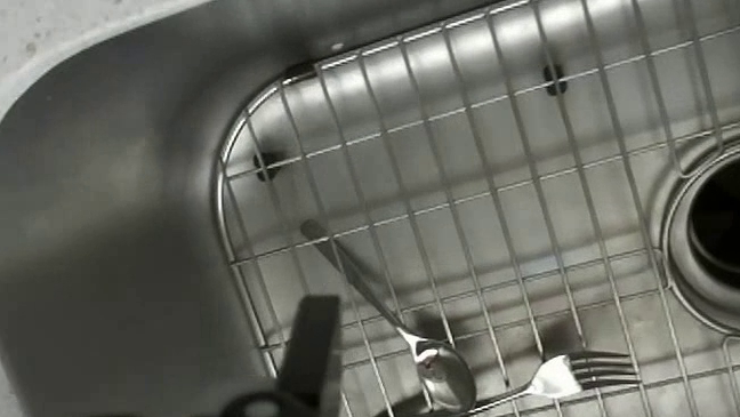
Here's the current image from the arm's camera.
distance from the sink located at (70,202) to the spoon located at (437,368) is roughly 10.2 inches
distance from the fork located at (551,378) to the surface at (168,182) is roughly 10.8 inches
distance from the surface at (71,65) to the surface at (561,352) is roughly 13.7 inches
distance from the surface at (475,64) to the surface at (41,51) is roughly 10.5 inches
